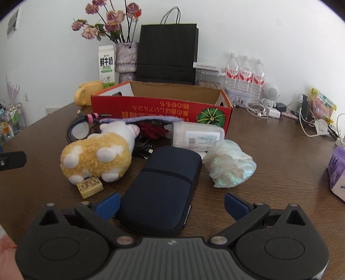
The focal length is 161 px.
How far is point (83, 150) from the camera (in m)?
0.18
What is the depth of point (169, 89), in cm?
51.7
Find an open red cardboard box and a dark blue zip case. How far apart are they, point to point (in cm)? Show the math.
Open red cardboard box: at (162, 111), depth: about 32.9 cm
Dark blue zip case: at (163, 189), depth: about 17.0 cm
Gap across the image: about 13.1 cm
Depth gap = 32.9 - 17.0 = 15.9 cm
Total distance = sqrt(gap across the image^2 + depth gap^2) = sqrt(13.1^2 + 15.9^2) = 20.6 cm
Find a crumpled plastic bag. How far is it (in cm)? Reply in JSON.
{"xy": [230, 163], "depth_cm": 18.7}
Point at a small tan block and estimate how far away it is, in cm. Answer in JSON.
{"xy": [89, 187], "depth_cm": 18.2}
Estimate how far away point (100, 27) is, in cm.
51.8
